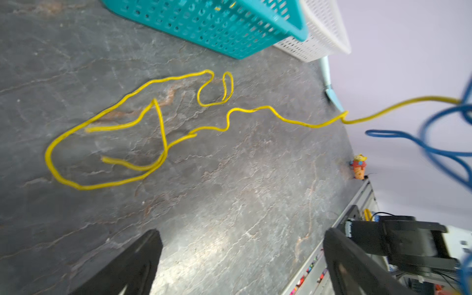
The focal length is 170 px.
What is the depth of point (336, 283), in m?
0.08
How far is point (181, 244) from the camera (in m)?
0.16
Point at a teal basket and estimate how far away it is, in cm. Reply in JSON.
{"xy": [236, 28], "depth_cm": 20.2}
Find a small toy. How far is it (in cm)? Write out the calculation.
Location: (358, 164)
Edges: (355, 178), (359, 154)
Apparent size = √((359 − 355)² + (178 − 154)²) = 24 px
Physical size ≈ 7.0 cm
Distance from the camera = focal length × physical size / apparent size = 170 × 7.0 / 24 = 49.6 cm
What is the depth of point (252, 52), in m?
0.26
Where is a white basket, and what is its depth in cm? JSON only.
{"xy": [327, 41], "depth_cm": 34.9}
